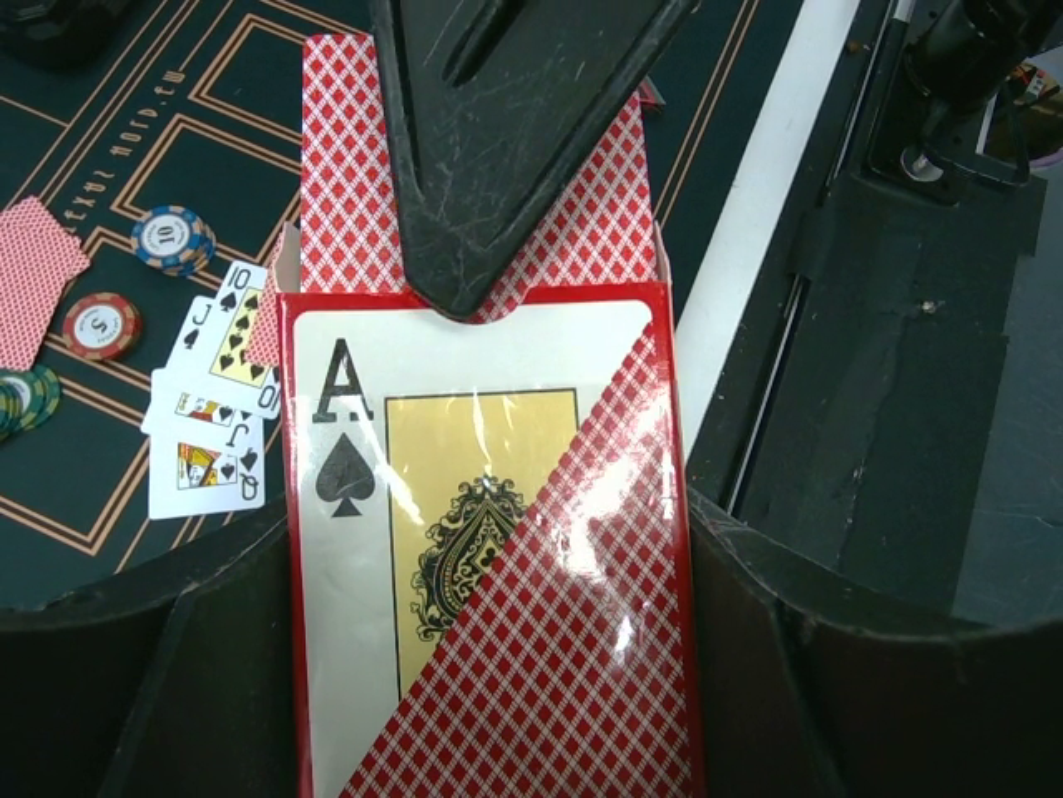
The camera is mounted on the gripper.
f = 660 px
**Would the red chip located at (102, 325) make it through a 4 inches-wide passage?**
yes

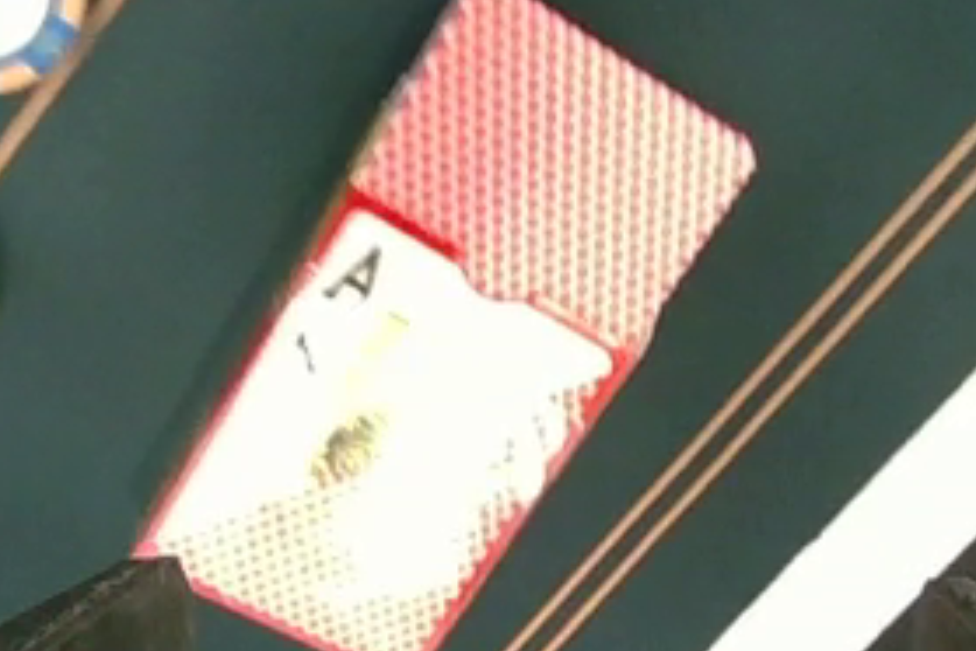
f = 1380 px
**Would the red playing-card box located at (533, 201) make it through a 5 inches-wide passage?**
yes

